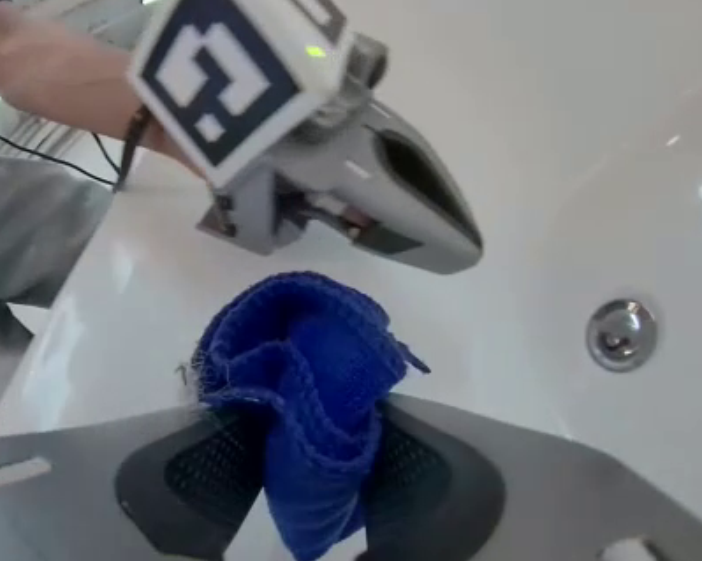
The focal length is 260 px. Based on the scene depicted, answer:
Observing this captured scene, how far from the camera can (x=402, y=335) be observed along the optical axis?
0.718 ft

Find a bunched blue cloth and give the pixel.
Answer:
(305,387)

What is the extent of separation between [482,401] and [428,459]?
0.563 feet

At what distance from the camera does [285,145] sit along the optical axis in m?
0.099

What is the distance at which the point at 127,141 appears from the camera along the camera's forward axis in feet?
0.367

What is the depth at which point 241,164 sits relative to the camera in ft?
0.297

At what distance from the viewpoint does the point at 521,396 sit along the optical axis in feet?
0.681

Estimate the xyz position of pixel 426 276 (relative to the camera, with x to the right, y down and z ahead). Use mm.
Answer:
(68, -3, 238)

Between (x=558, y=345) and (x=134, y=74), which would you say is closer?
(x=134, y=74)

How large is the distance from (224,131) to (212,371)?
8.8 centimetres

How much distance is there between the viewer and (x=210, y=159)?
90mm

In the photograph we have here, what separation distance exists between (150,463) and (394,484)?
77 millimetres

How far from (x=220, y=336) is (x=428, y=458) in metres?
0.077

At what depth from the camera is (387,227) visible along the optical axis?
12.5cm

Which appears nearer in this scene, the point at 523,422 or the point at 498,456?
the point at 498,456

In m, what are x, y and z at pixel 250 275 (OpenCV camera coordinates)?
(-0.081, -0.004, 0.204)

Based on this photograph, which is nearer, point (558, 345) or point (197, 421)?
point (197, 421)

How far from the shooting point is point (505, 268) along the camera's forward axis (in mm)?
247
